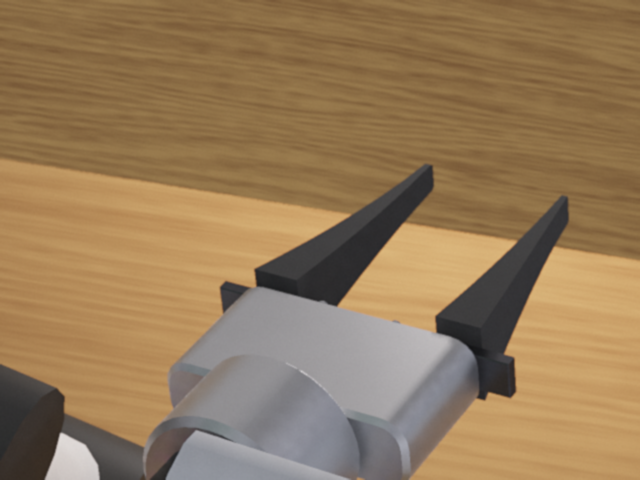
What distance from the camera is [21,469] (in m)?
0.969

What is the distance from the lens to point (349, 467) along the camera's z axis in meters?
0.982

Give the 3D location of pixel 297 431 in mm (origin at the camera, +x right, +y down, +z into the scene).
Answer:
(-8, 71, 962)

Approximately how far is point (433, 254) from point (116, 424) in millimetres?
204

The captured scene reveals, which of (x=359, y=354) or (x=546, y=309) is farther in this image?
(x=546, y=309)

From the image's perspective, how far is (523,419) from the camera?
1.414 meters

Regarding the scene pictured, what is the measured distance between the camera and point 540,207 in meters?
2.260

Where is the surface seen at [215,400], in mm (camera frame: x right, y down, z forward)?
(-39, 60, 965)

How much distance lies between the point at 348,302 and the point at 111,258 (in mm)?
137

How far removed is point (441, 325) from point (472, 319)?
1.3cm

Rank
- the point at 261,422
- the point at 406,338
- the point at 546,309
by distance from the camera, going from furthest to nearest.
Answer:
the point at 546,309 → the point at 406,338 → the point at 261,422

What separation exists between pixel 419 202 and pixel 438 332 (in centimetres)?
12.3

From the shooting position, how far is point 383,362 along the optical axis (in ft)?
3.307

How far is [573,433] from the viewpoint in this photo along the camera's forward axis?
141.1cm

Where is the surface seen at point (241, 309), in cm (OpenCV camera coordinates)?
(-3.2, 2.8, 104.6)

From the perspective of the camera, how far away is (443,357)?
3.308 feet

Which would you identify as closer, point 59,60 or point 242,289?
point 242,289

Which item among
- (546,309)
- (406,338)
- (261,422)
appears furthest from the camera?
(546,309)

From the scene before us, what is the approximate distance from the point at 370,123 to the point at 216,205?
2.742ft

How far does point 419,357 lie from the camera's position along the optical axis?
39.71 inches

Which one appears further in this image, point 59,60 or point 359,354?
point 59,60

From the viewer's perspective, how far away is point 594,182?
7.451ft

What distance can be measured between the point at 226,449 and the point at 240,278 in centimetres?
69.0
